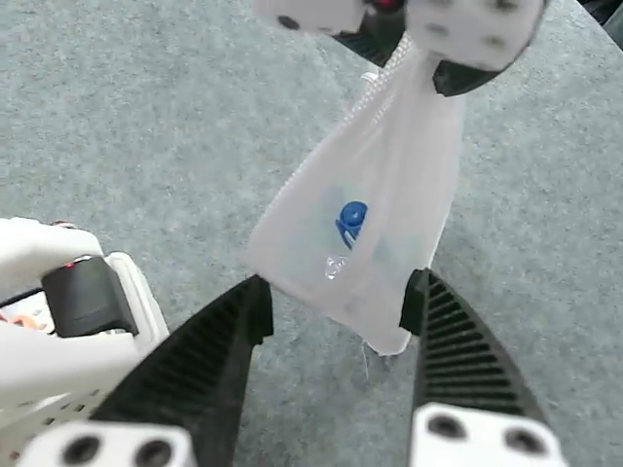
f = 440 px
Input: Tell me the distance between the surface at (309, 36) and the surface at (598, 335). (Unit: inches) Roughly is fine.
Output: around 14 in
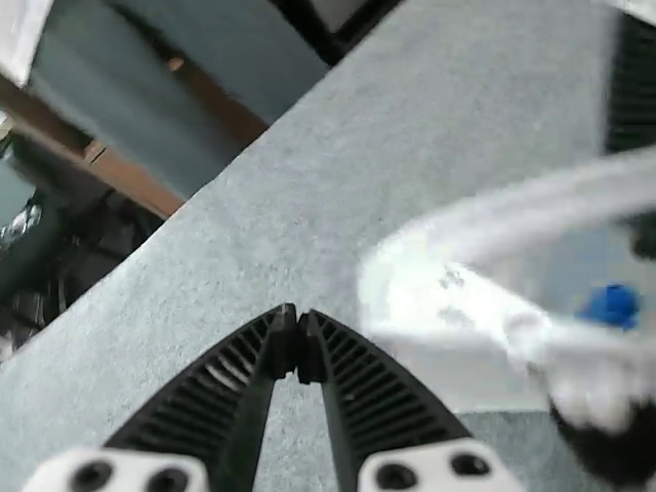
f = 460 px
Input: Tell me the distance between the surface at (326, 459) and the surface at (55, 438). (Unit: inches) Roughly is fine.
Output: around 13 in
